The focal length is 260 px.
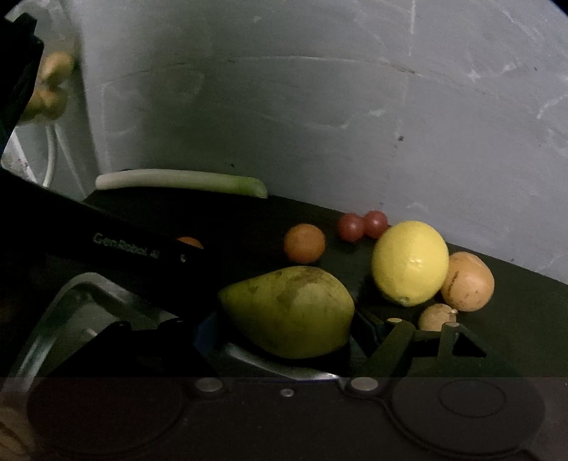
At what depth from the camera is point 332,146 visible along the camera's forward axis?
20.2 centimetres

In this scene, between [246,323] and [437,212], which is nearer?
[246,323]

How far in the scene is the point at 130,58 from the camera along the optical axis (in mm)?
199

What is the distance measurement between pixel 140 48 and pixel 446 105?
0.29 m

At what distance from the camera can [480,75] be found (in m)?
0.12

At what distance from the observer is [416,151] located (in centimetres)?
17.5

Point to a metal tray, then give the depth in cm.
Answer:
(71, 294), 16.4 cm

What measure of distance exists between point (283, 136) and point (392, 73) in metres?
0.10

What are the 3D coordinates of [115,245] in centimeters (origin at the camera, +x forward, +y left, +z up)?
(8.6, 6.5, 0.1)

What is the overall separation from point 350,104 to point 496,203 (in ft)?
0.47

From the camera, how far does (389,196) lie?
20.9cm

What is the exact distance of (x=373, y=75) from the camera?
0.15 m

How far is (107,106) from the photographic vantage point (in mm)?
256

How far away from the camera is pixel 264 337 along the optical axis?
0.379 feet

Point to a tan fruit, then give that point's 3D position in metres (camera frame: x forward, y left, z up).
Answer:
(466, 281), at (0.140, -0.114, -0.022)

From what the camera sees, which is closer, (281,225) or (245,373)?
(245,373)

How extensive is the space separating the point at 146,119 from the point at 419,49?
28.1 centimetres

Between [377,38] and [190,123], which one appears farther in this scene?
[190,123]

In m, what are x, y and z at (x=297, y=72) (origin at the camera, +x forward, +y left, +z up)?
(0.170, -0.007, 0.131)
